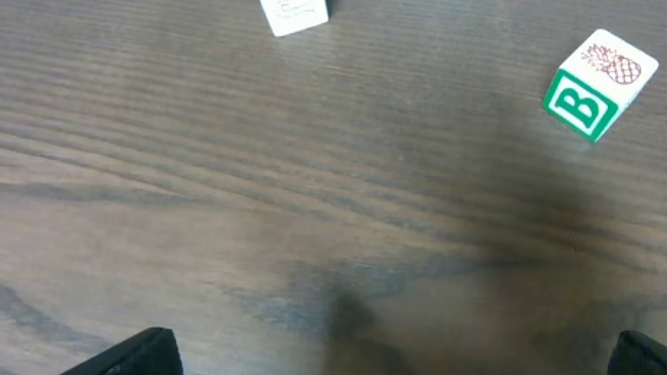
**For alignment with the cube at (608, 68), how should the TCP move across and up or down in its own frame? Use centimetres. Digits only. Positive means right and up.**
9.1, 3.2

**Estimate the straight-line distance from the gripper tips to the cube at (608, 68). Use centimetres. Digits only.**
15.8

